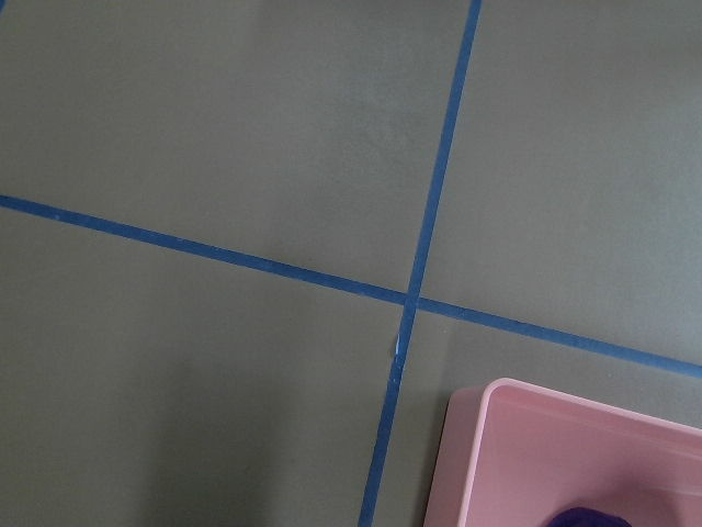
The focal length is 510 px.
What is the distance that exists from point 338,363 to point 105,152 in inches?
10.25

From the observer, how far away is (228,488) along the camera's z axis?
378 mm

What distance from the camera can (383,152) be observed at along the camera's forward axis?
0.441m

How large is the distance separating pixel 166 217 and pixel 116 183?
0.050 meters

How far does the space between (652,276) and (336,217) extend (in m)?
0.277

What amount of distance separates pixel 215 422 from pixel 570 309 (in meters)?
0.302

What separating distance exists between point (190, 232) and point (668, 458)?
16.79 inches

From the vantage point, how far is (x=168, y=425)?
383mm

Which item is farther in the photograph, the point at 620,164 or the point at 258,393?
the point at 620,164

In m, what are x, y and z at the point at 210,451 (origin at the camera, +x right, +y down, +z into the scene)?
(-0.107, 0.143, 0.382)

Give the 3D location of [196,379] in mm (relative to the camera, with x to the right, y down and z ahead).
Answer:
(-120, 91, 391)

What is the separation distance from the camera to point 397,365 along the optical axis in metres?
0.406

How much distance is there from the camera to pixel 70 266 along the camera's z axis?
0.401 m

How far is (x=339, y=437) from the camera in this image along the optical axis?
0.391 meters

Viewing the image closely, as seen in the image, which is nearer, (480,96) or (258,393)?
(258,393)

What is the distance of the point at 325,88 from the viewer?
44.8 cm

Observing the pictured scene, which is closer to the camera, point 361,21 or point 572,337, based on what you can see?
point 572,337

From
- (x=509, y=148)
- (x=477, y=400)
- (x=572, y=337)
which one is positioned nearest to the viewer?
(x=477, y=400)

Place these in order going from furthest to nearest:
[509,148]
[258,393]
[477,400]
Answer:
[509,148]
[258,393]
[477,400]

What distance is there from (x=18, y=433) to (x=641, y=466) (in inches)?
18.88

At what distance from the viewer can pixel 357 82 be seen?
452 mm

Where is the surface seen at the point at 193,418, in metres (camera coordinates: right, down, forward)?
(-0.121, 0.119, 0.385)

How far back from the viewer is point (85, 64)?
0.436 meters
